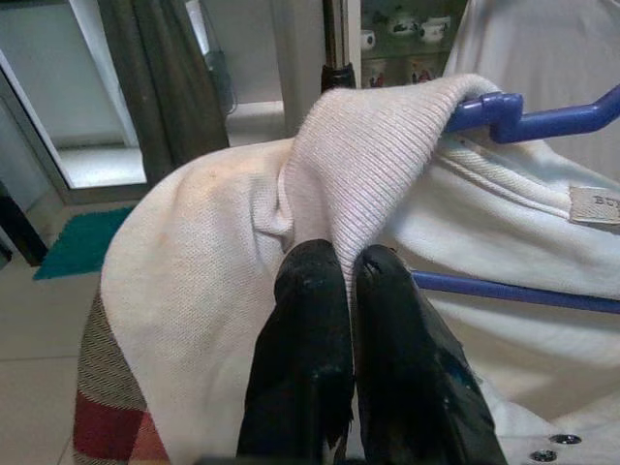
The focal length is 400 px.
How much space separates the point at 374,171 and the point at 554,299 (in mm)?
84

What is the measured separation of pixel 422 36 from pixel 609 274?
36.62 inches

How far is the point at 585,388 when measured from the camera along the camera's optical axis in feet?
0.499

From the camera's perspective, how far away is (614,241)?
118mm

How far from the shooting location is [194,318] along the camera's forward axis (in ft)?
0.401

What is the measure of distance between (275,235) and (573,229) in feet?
0.295

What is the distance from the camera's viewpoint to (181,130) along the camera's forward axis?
1079mm

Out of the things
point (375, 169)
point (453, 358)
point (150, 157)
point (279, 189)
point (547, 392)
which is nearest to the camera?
point (453, 358)

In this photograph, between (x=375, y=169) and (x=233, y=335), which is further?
(x=233, y=335)

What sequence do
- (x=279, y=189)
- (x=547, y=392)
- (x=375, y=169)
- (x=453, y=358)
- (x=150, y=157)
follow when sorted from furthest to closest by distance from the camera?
(x=150, y=157)
(x=547, y=392)
(x=279, y=189)
(x=375, y=169)
(x=453, y=358)

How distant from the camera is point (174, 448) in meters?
0.134

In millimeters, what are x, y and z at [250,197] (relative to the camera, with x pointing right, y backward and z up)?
(-18, -119, 11)

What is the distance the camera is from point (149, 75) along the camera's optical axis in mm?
1009

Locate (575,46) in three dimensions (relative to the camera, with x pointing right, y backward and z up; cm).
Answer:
(26.3, -38.1, 18.4)

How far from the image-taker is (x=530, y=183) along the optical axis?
111mm

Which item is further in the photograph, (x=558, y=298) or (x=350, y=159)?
(x=558, y=298)

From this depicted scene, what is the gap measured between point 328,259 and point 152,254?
70 mm

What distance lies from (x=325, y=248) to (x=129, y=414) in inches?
3.89

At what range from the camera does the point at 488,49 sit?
0.431m

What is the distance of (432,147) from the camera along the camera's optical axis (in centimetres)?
8.8

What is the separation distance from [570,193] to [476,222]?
29mm

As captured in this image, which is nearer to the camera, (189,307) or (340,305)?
(340,305)

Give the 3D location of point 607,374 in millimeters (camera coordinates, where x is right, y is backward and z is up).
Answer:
(113, -146, -54)
